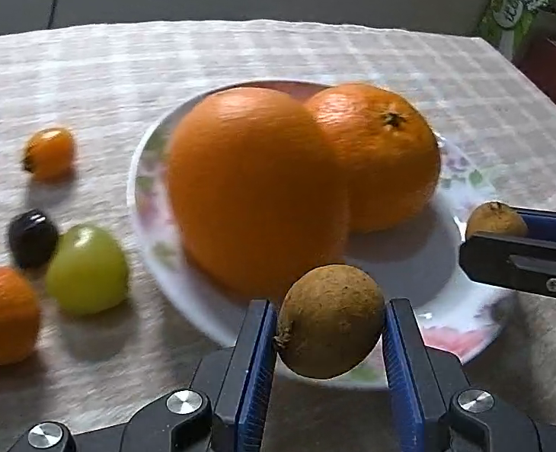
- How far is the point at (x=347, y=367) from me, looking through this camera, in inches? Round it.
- Close to 5 inches.
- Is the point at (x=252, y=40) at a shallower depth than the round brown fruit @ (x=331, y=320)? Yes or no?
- no
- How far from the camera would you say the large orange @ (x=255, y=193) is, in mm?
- About 147 millimeters.
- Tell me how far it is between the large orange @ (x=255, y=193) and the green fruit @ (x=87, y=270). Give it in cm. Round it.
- About 7 centimeters.
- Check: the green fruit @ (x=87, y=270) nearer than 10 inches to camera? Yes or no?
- yes
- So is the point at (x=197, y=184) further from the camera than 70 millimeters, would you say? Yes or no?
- yes
